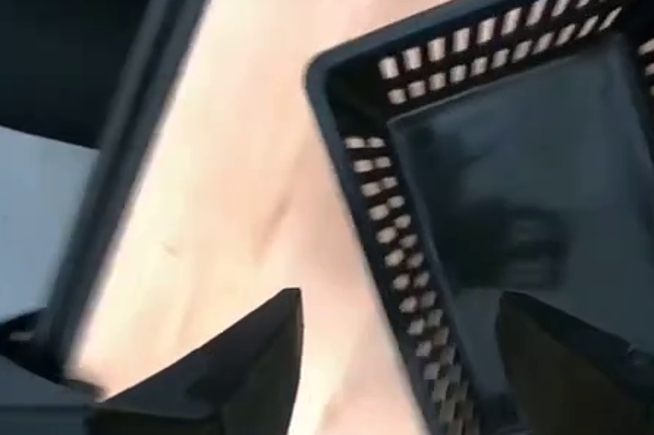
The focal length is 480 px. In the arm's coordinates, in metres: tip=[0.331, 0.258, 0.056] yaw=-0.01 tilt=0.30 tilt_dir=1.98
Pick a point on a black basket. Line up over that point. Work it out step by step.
Black basket: pixel (574, 126)
Going straight down, the gripper lands at: (413, 271)
Error right in the image: about 0.055 m
Error up in the image: about 0.047 m
Image right, in the arm's axes = (cos(yaw), sin(yaw)) = (cos(-0.01), sin(-0.01)) = (1.000, -0.010)
Image up, in the arm's axes = (-sin(yaw), cos(yaw)) = (0.010, 1.000)
Move = error right * image right + error up * image up = 0.055 * (1.000, -0.010) + 0.047 * (0.010, 1.000) = (0.055, 0.046) m
Target = tip + move = (0.331, 0.258) + (0.055, 0.046) = (0.386, 0.304) m
Distance to move = sqrt(0.055^2 + 0.046^2) = 0.072 m
Lined up to begin with (within 0.02 m)? 0.072 >= 0.02, so no
